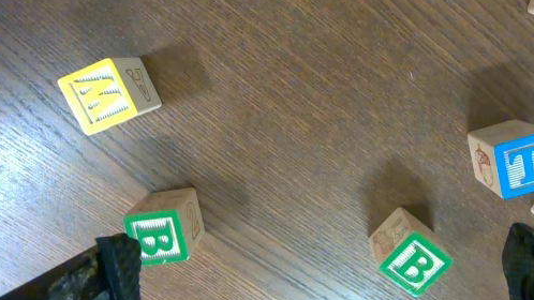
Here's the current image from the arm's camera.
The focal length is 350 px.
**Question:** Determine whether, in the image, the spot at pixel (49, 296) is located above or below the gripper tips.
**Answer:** In the image, the spot at pixel (49, 296) is below the gripper tips.

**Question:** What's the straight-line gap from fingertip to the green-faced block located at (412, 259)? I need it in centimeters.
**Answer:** From the fingertips, the distance to the green-faced block located at (412, 259) comes to 11.2 centimeters.

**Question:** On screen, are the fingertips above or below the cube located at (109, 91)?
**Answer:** The fingertips appear below the cube located at (109, 91) in the photo.

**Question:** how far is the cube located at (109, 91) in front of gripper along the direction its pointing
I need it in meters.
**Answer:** The forward offset of the cube located at (109, 91) from the gripper's fingertips along the approach axis is 0.087 meters.

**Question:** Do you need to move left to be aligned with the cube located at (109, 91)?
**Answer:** yes

